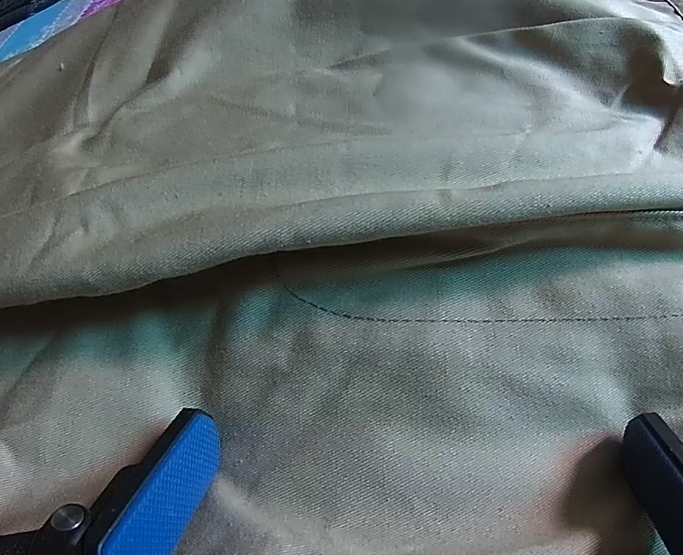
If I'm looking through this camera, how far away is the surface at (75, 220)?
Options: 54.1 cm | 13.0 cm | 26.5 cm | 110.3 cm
13.0 cm
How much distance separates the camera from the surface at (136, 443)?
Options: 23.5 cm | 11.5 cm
11.5 cm
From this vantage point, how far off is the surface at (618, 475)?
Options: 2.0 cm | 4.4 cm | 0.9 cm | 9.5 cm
9.5 cm
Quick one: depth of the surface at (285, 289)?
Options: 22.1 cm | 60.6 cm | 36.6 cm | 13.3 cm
13.3 cm
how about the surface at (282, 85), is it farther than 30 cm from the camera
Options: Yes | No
No
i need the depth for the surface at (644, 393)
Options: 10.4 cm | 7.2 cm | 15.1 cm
10.4 cm
